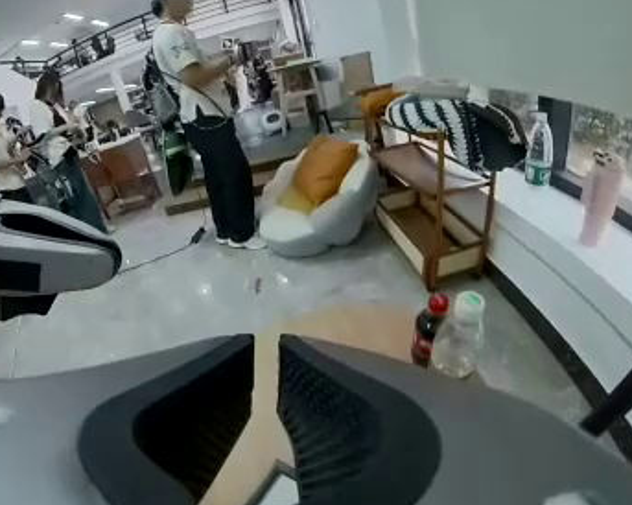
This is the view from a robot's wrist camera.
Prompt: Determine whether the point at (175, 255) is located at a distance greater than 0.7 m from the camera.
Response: yes

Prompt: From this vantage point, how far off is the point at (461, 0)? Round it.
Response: 0.9 m

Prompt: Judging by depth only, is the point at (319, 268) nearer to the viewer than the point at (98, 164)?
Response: yes

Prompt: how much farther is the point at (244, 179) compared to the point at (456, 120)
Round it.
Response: 0.8 m

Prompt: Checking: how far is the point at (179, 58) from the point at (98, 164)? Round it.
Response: 1.9 m

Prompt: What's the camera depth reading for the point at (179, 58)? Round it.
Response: 1.0 m

